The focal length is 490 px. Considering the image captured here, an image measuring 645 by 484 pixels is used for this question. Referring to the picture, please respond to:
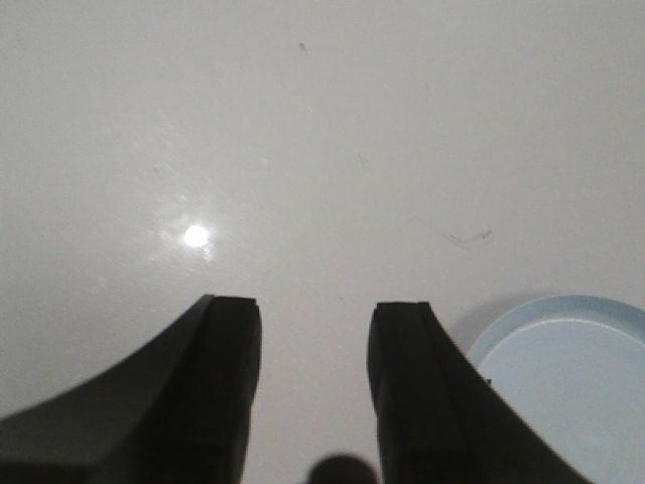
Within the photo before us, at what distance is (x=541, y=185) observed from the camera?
0.387 metres

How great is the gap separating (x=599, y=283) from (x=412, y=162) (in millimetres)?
160

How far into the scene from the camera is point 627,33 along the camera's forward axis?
442 millimetres

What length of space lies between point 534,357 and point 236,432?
0.305m

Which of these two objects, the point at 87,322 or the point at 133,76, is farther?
the point at 133,76

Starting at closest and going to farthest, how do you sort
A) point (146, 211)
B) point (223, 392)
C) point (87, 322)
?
1. point (223, 392)
2. point (87, 322)
3. point (146, 211)

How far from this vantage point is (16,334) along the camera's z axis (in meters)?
0.355

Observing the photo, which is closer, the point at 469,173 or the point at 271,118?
the point at 469,173

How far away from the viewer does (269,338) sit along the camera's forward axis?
1.139ft

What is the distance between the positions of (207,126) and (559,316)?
0.308 meters

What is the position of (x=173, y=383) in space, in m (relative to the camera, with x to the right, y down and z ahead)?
(-0.025, 0.027, 0.082)

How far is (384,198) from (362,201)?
18mm

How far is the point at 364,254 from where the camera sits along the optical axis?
36.9cm

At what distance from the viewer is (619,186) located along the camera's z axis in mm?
385

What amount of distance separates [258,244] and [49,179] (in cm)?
18.0

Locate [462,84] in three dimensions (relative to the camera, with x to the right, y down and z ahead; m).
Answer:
(0.119, -0.116, 0.426)

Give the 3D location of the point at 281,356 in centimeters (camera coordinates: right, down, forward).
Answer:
(-2.9, 9.4, 34.2)

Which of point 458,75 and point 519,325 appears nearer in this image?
point 519,325

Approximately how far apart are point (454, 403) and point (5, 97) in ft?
1.581

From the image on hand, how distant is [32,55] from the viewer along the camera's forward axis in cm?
45.0

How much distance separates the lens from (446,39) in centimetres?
44.4

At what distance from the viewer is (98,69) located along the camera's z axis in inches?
17.43

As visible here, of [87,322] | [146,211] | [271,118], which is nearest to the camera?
[87,322]
